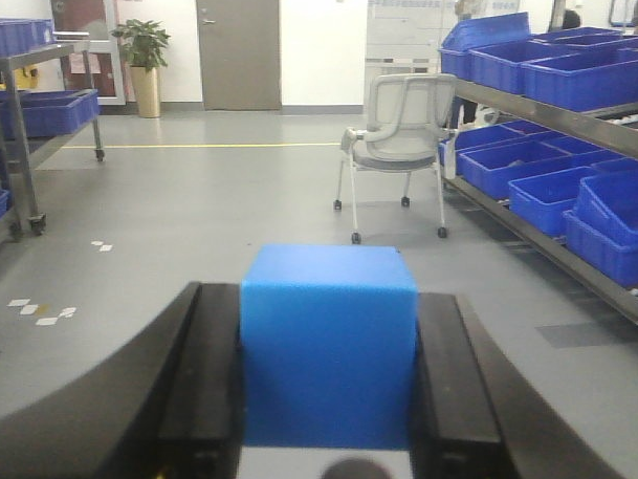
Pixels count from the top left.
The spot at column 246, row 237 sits 9 ft from the camera.
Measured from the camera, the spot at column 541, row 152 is 9 ft away.
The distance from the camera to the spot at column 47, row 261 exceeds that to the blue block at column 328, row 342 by 8 ft.
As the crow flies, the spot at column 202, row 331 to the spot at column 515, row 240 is 9 ft.
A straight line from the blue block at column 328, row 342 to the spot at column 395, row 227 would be 9 ft long.
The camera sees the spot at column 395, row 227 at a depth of 9 ft.
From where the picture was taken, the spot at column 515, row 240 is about 9 ft away.
